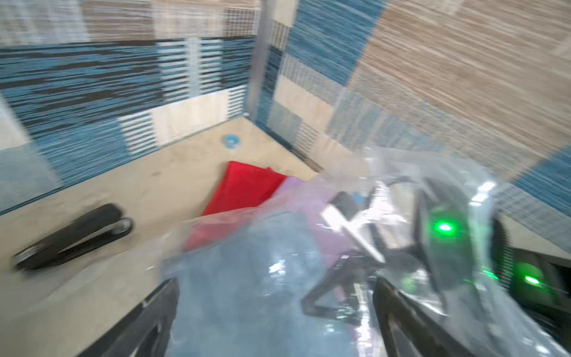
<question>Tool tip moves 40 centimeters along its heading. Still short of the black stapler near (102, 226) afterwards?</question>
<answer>No.</answer>
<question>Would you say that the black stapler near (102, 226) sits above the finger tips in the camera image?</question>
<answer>Yes.</answer>
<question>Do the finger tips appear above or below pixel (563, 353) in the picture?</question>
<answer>Above.</answer>
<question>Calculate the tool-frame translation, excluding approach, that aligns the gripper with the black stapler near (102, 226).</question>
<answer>Left 12.0 inches, then down 5.8 inches.</answer>
